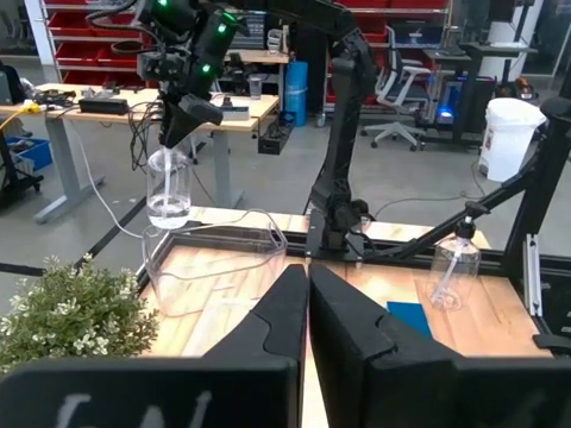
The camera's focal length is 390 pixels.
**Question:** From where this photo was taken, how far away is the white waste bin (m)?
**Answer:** Roughly 2.97 metres from the viewpoint.

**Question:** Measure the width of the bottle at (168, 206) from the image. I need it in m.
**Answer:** Close to 0.07 metres.

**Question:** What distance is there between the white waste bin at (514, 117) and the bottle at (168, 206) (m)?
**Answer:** About 3.18 metres.

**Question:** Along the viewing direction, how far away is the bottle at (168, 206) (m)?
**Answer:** Depth: 0.66 metres.

